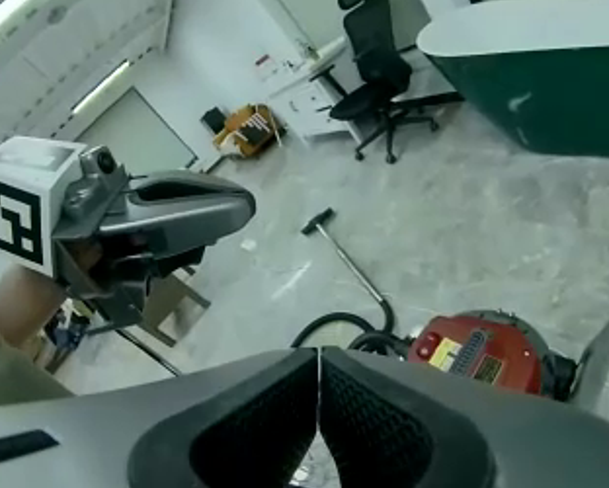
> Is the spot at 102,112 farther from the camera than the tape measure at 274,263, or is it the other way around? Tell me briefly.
I can't spot any tape measure.
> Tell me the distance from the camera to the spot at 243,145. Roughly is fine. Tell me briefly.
The spot at 243,145 sits about 4.2 m away.
